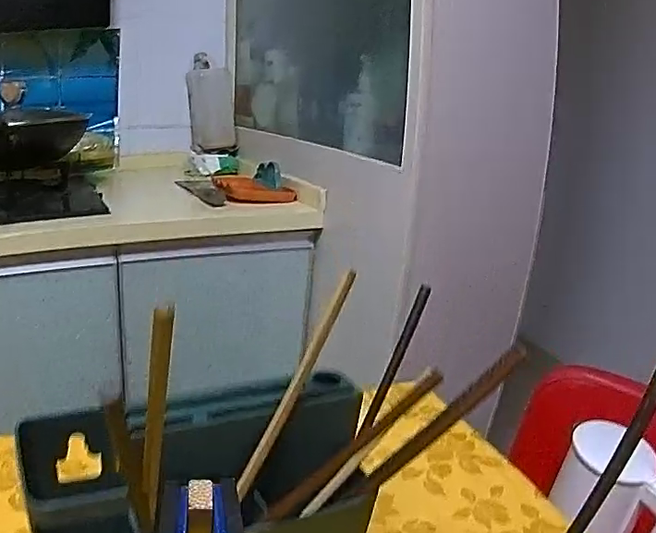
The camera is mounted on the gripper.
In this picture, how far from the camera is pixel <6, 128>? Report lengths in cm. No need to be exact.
88 centimeters
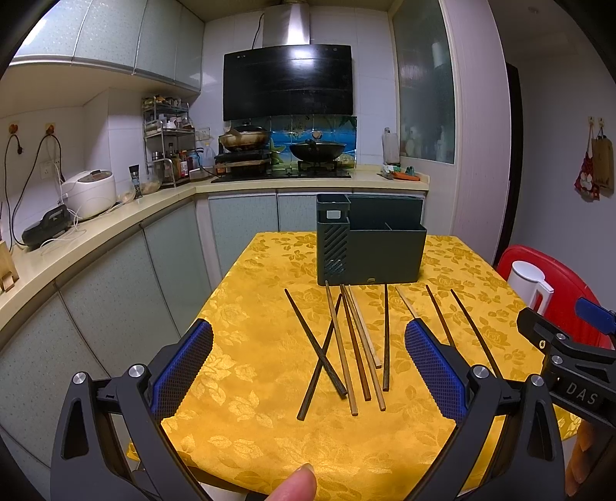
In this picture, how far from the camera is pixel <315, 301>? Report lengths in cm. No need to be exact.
41 centimeters
